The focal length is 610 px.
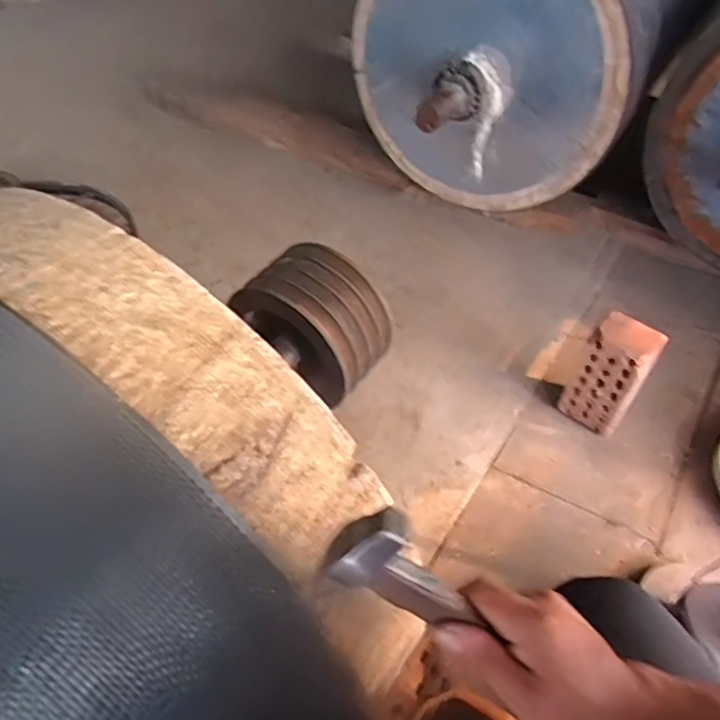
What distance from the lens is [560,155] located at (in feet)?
4.08

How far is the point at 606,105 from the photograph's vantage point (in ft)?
3.78

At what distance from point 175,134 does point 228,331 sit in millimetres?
1577

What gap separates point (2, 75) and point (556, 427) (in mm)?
2235

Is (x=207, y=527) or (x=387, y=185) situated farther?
(x=387, y=185)

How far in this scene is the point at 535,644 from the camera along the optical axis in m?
0.37

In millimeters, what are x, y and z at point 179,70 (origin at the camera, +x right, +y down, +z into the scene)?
(-601, -963, 2040)

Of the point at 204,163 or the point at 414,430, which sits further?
the point at 204,163

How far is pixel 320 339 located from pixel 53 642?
0.45m

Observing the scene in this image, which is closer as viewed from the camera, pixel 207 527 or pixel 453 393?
pixel 207 527

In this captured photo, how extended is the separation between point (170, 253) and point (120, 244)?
1.15 metres

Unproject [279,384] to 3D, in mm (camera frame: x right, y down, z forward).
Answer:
(-55, 17, 417)

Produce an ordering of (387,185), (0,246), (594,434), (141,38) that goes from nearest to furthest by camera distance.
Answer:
(0,246) < (594,434) < (387,185) < (141,38)

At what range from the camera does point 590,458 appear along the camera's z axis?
1.09 metres

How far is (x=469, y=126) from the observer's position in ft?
4.13

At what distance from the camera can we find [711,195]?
1.21 m

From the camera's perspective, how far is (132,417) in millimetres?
366

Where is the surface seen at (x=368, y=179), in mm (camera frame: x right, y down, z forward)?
(24, -485, 1647)

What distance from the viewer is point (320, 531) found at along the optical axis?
1.353ft

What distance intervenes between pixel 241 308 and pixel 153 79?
1.63 metres

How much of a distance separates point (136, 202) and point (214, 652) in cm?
149.4

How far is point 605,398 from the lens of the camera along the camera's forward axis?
41.77 inches

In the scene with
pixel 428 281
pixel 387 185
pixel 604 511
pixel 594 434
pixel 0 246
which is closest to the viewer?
pixel 0 246
